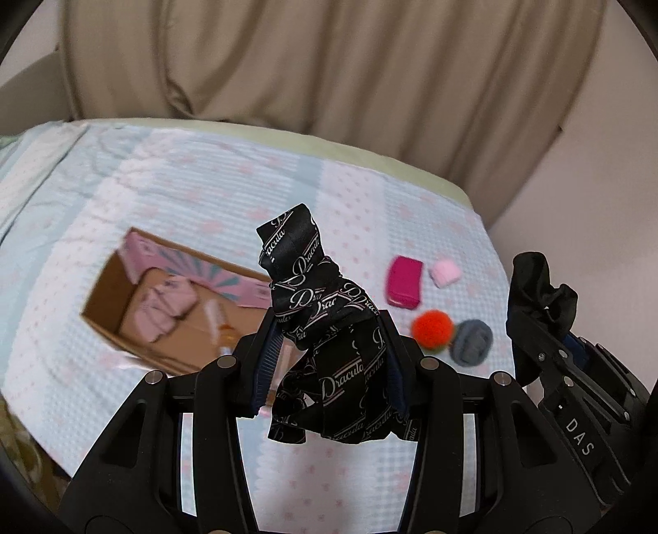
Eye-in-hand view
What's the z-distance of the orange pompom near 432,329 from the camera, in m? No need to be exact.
0.42 meters

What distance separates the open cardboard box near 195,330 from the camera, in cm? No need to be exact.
37 centimeters

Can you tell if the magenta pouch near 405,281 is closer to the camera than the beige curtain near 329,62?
yes

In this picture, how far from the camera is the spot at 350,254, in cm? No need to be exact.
55 centimeters

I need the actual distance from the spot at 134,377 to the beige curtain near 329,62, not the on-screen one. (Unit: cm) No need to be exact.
92 centimeters

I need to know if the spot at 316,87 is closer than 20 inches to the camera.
no

